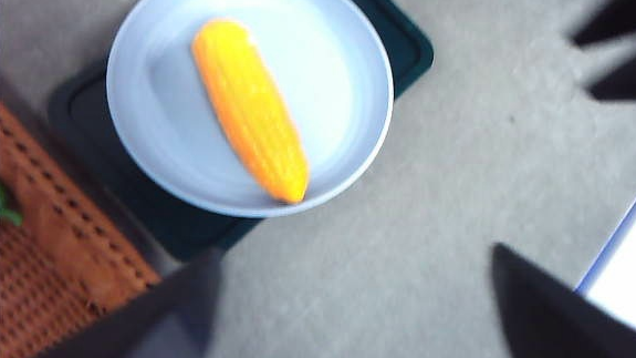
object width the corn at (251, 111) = 5 cm
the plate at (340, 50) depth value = 41 cm
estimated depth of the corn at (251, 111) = 35 cm
